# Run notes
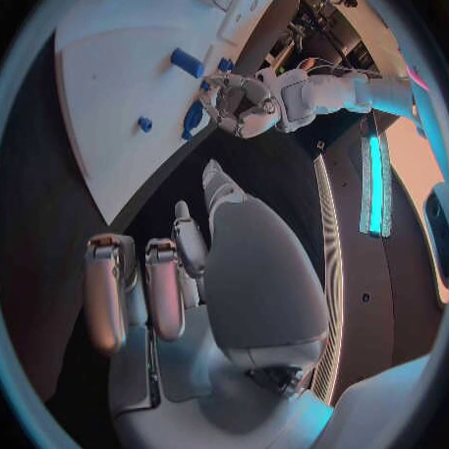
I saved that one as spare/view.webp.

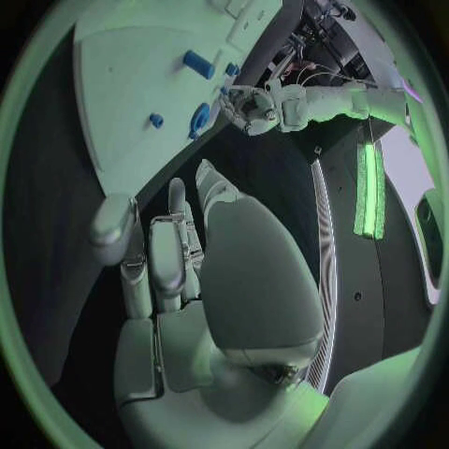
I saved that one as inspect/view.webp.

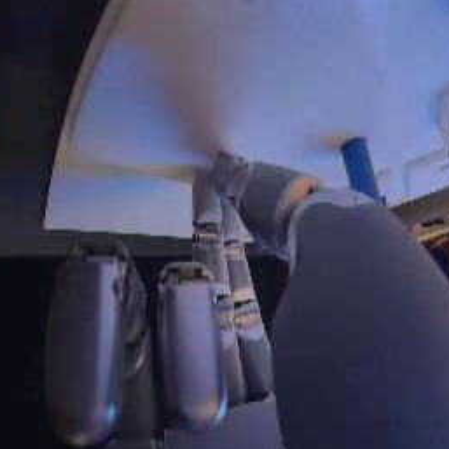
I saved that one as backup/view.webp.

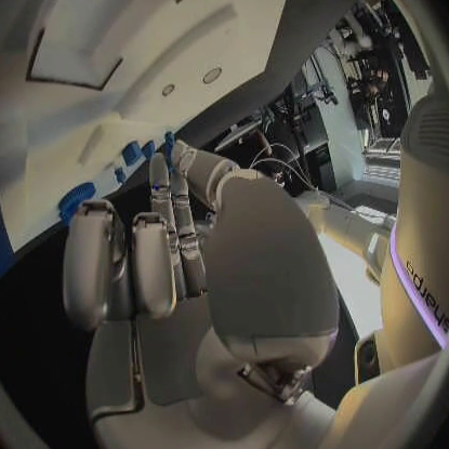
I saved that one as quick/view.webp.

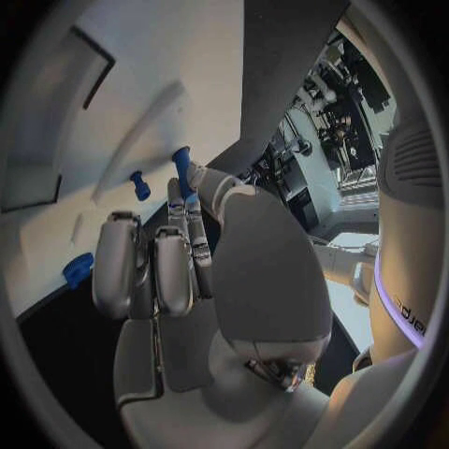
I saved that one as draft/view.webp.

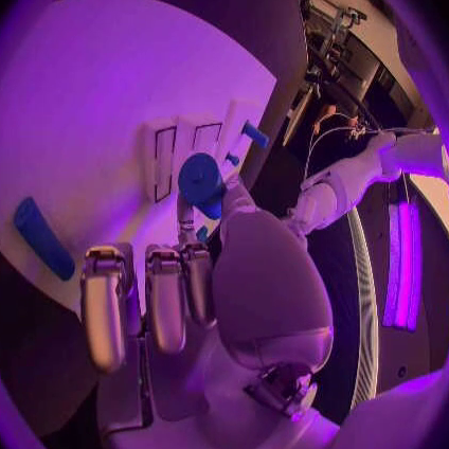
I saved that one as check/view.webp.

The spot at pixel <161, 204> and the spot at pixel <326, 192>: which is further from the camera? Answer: The spot at pixel <326, 192>
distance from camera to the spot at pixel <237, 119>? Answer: 18.5cm
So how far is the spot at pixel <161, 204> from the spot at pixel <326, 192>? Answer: 34.0cm
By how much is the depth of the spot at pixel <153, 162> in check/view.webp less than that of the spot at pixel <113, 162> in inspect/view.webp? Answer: 2.1cm
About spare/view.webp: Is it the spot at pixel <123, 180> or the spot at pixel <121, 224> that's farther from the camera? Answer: The spot at pixel <121, 224>
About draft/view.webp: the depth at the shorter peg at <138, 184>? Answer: 9.6cm
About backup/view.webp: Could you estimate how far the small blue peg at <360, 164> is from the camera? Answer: 11.6cm
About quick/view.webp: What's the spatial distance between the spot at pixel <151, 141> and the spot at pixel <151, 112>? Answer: 7.0cm
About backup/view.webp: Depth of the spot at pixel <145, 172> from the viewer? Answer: 13.9cm
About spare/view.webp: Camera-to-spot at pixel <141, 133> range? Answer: 15.1cm
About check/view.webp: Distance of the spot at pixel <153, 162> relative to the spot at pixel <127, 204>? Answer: 3.8cm
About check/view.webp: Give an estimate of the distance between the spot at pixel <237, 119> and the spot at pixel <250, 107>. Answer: 4.3cm
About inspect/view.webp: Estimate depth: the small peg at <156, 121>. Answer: 12.7cm
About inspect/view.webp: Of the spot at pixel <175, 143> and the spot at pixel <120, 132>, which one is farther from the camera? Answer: The spot at pixel <175, 143>
